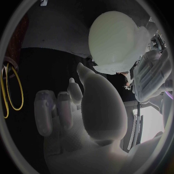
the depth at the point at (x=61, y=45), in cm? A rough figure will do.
Estimated at 17cm.
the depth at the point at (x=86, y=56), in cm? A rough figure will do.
Estimated at 36cm.
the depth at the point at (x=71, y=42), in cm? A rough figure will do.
Estimated at 18cm.
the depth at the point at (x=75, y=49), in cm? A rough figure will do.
Estimated at 24cm.
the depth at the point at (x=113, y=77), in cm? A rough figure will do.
Estimated at 217cm.
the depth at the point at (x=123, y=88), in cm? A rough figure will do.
Estimated at 200cm.
